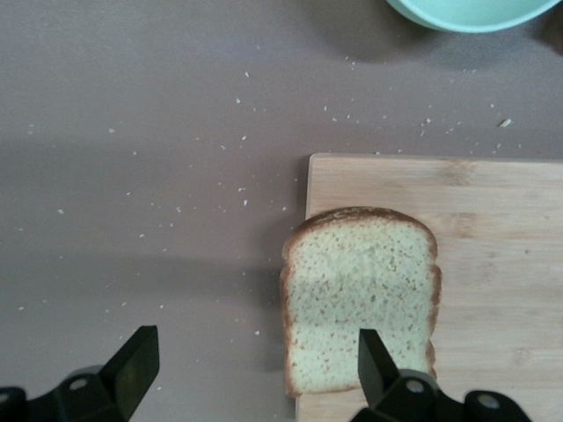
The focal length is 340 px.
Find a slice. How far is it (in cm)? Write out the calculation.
Position in the image: (361, 270)
Opposite edges: (281, 304), (439, 295)
Size in the image = √((439 - 281)² + (304 - 295)²) = 158 px
Real size ≈ 10.8 cm
Distance = focal length × real size / size in the image = 340 × 10.8 / 158 = 23.2 cm
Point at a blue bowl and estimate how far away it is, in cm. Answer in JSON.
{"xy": [484, 21], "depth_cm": 16.6}
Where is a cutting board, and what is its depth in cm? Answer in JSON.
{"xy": [493, 211], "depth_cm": 23.1}
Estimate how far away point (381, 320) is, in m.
0.24
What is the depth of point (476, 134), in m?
0.23
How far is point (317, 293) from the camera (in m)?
0.23
